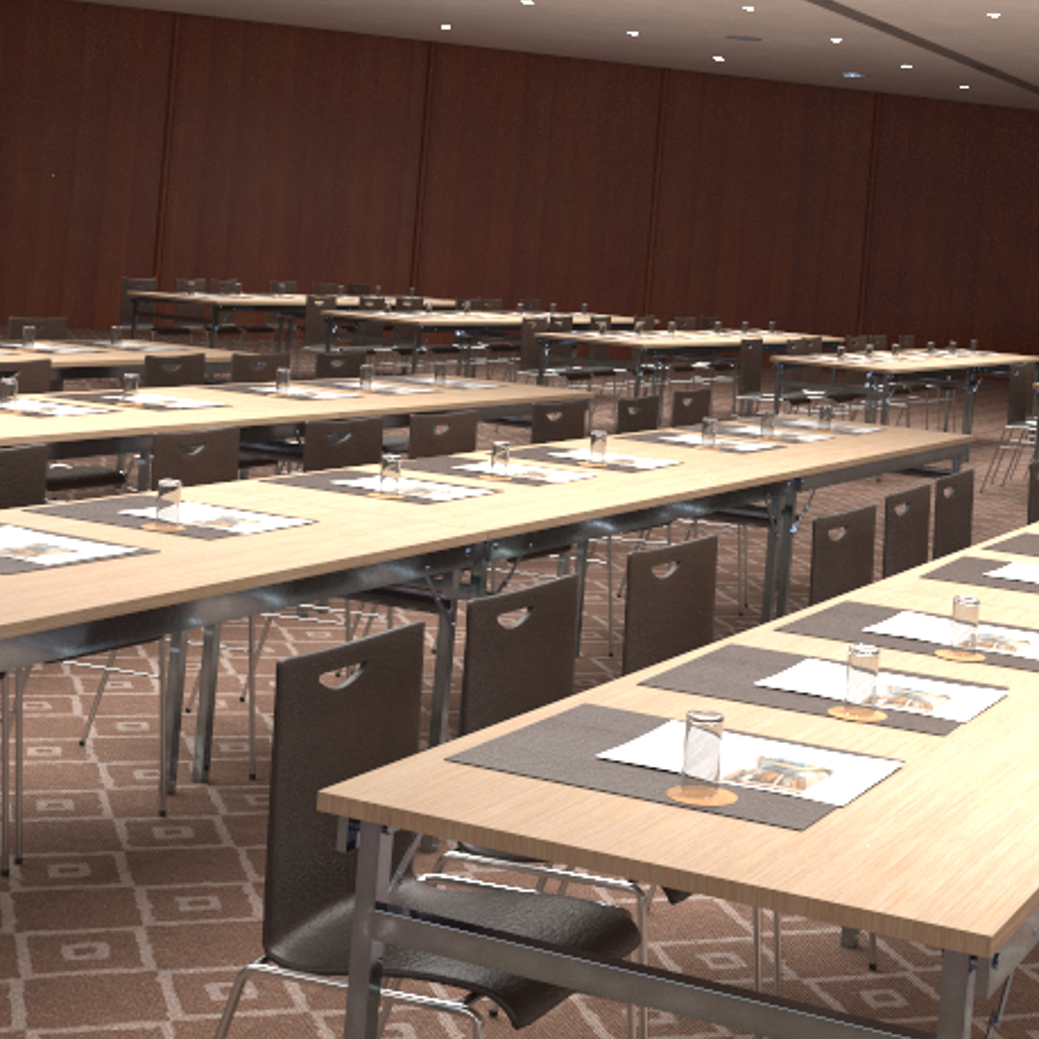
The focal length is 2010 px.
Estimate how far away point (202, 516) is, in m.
5.072
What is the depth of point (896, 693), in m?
3.667
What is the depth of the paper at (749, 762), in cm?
307.9
